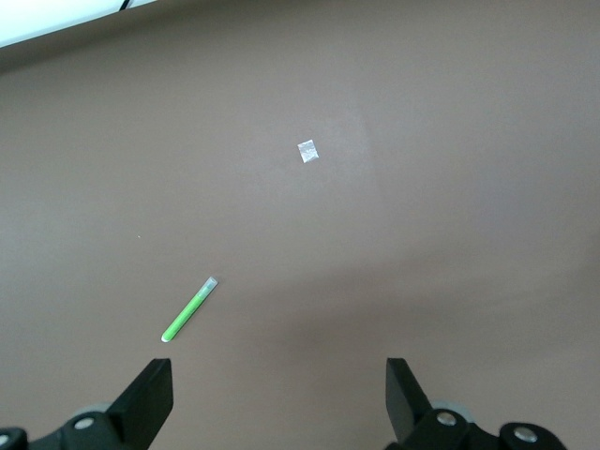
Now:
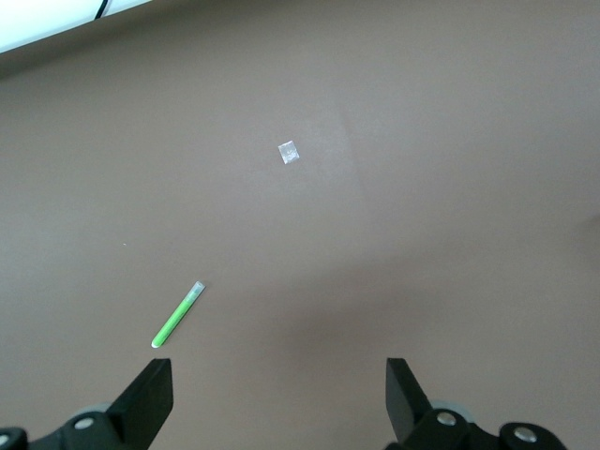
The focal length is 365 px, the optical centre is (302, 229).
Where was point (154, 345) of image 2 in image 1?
[164, 339]
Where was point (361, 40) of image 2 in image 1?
[385, 42]
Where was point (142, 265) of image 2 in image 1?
[156, 259]
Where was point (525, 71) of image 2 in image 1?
[548, 80]
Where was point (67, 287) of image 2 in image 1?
[79, 277]
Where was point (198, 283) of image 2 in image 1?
[211, 279]
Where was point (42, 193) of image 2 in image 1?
[58, 182]
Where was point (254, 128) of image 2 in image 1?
[274, 126]
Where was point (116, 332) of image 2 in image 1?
[126, 325]
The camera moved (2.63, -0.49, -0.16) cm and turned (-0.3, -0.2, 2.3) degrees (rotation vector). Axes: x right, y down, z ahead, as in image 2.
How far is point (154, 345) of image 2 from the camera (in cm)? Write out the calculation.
Same point in image 1: (164, 339)
Lens distortion: small
With the camera's turn undone = (164, 339) rotated by (0.3, 0.2, -2.3) degrees = (170, 342)
Parallax in x = 170 − 154 = 16 px
Pixels from centre = 170 − 302 = -132 px
Depth = (focal length × move right − pixels from centre × move ahead) / parallax = (365 × 2.63 − (-132) × (-0.16)) / 16 = (959.95 − 21.12) / 16 = 938.83 / 16 = 58.7 cm
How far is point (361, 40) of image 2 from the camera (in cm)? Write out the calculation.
Same point in image 1: (385, 42)
Lens distortion: small
With the camera's turn undone = (385, 42) rotated by (0.3, 0.2, -2.3) degrees = (379, 36)
Parallax in x = 379 − 361 = 18 px
Pixels from centre = 379 − 302 = 77 px
Depth = (focal length × move right − pixels from centre × move ahead) / parallax = (365 × 2.63 − 77 × (-0.16)) / 18 = (959.95 − (-12.32)) / 18 = 972.27 / 18 = 54.0 cm
